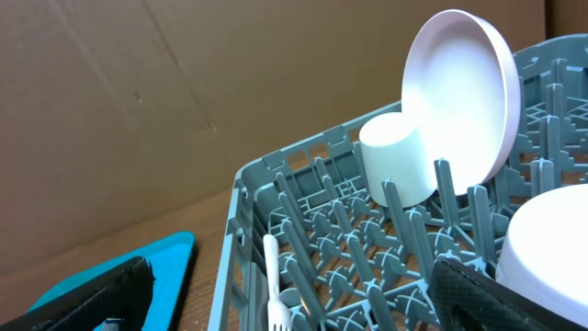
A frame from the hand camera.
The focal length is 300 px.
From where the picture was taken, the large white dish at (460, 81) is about 30.2 centimetres away.
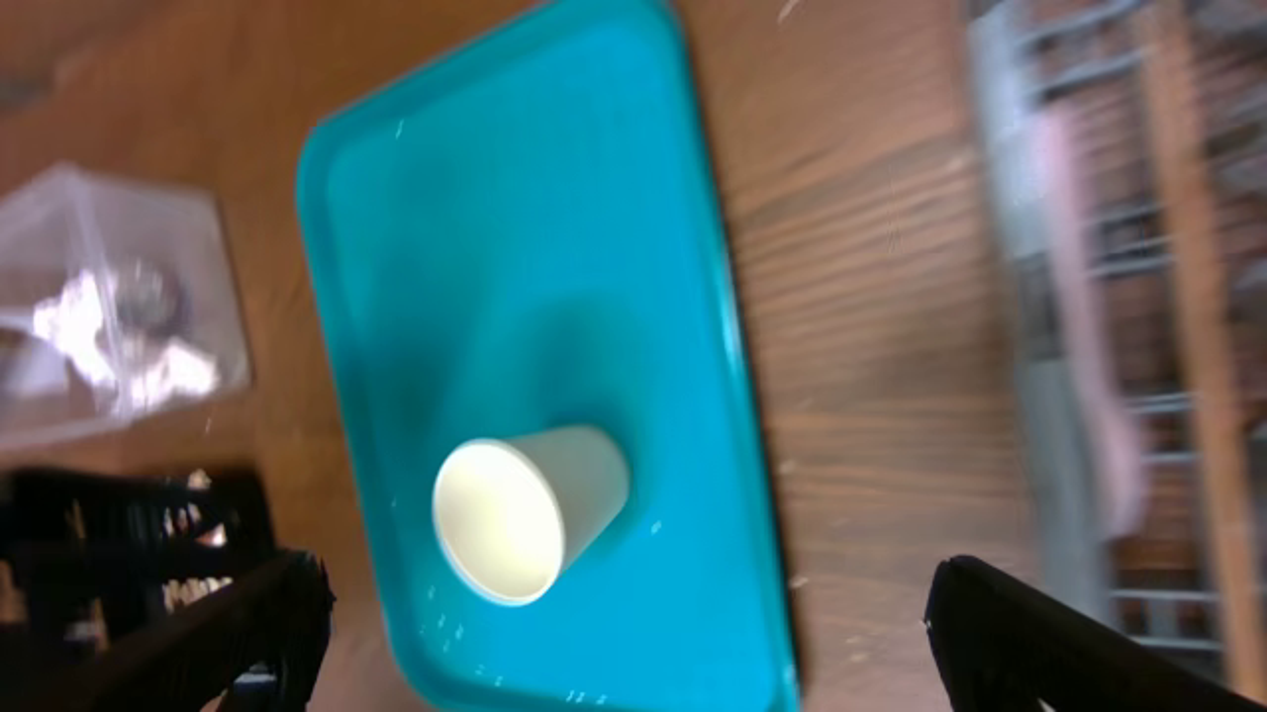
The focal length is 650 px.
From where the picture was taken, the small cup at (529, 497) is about 29.3 centimetres away.
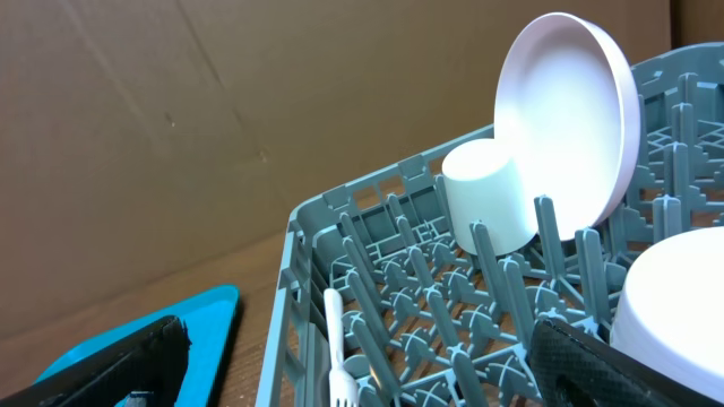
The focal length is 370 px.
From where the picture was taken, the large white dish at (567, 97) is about 30.1 centimetres away.
